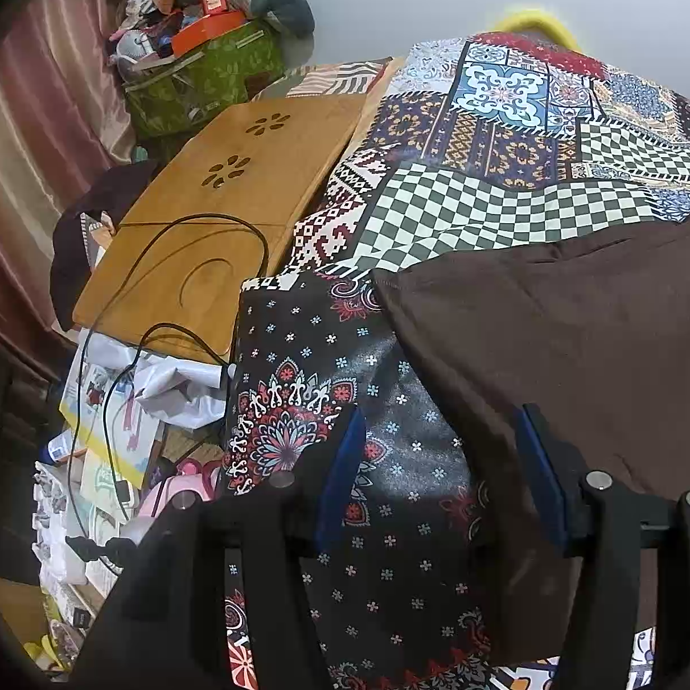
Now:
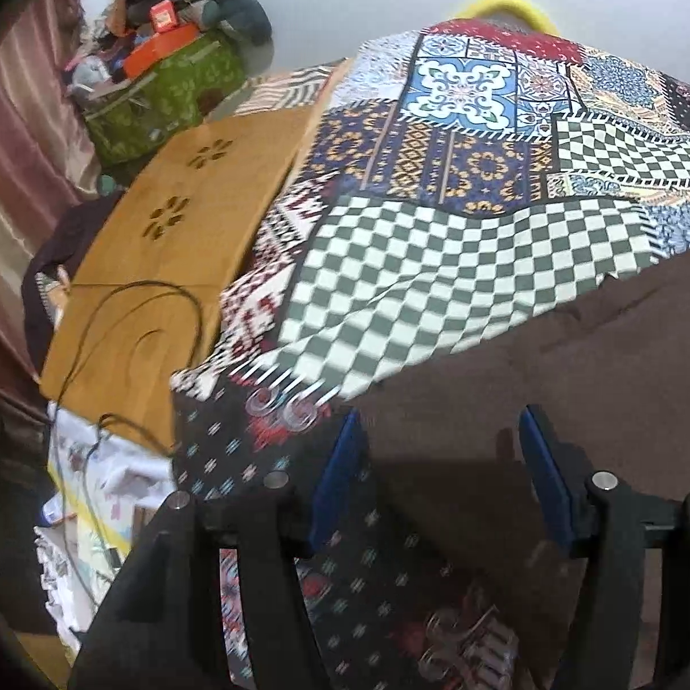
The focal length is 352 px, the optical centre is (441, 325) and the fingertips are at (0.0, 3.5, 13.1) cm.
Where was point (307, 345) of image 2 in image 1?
[383, 256]
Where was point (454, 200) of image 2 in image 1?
[496, 175]
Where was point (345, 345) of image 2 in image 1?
[415, 258]
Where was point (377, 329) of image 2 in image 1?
[440, 250]
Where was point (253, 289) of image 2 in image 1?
[327, 220]
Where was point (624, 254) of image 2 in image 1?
[631, 216]
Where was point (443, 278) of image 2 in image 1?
[488, 228]
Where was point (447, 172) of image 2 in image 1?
[490, 154]
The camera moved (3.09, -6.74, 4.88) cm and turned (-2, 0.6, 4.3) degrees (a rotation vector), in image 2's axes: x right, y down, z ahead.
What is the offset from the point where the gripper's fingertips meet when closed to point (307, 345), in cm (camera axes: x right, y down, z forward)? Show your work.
Same point in image 1: (383, 256)
Lens distortion: small
With the camera's turn undone = (383, 256) rotated by (2, -0.6, -4.3) degrees = (373, 248)
Shift in y = 248 − 345 = -97 px
Pixels from centre = 248 − 325 = -77 px
Depth = (focal length × move down − pixels from centre × move ahead) / shift = (352 × (-6.74) − (-77) × 4.88) / (-97) = (-2372.48 − (-375.76)) / (-97) = -1996.72 / (-97) = 20.6 cm
Right of the camera ≈ -8.3 cm
Down from the camera ≈ 1.2 cm
Offset = (right, down, depth) − fingertips = (-8.3, 1.2, 20.6) − (0.0, 3.5, 13.1) = (-8.3, -2.3, 7.5) cm
Between the fingers? no
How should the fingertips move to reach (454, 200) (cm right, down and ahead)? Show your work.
Same point in image 1: (496, 175)
Lens distortion: too large to triangulate
Depth ≈ 30.5 cm
Right of the camera ≈ 1.2 cm
Down from the camera ≈ -11.3 cm
Offset = (right, down, depth) − fingertips = (1.2, -11.3, 30.5) − (0.0, 3.5, 13.1) = (1.2, -14.8, 17.4) cm
Between the fingers? no
